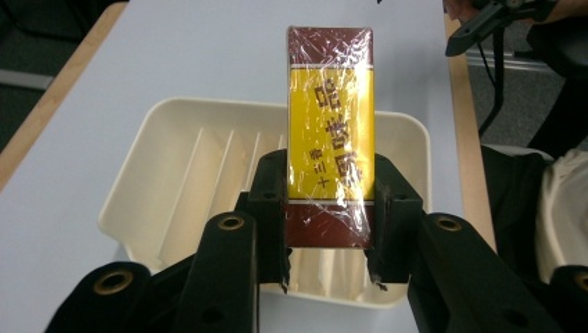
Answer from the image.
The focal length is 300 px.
Query: Work out how far point (x=58, y=111) is from the camera's viewpoint.
Result: 40.0 cm or so.
Query: More than 3 cm between the camera and point (x=114, y=268)? True or false?
Result: true
Query: which one is more distant point (x=248, y=222) or point (x=147, y=74)
Result: Point (x=147, y=74) is further away.
Query: From the viewpoint of this shot, is point (x=294, y=125) under 22 cm away? True or false?
Result: true
Query: How far does point (x=354, y=131) lie from the point of view of this shot?
Result: Approximately 9.0 cm.
Query: Would you say point (x=344, y=321) sits under 14 cm away from the camera? True or false?
Result: false
